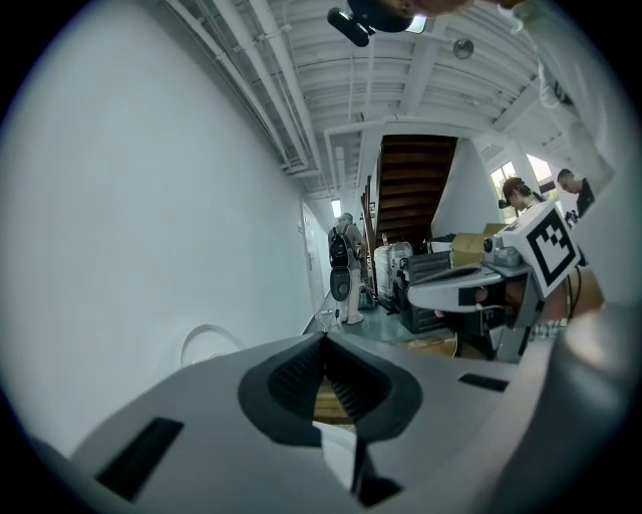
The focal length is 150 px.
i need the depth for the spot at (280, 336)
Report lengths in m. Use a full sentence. The camera sees the spot at (280, 336) at a depth of 1.19 m.
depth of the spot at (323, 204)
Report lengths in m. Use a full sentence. Looking through the camera, the spot at (323, 204) is about 3.37 m away.
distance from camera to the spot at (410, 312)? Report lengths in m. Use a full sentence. The distance between the camera and the spot at (410, 312) comes out to 1.41 m.
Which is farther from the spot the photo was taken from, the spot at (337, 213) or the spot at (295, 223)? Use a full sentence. Depth comparison of the spot at (337, 213) and the spot at (295, 223): the farther is the spot at (337, 213).
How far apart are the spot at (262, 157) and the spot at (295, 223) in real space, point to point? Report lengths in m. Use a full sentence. The spot at (262, 157) and the spot at (295, 223) sit about 1.00 m from each other.
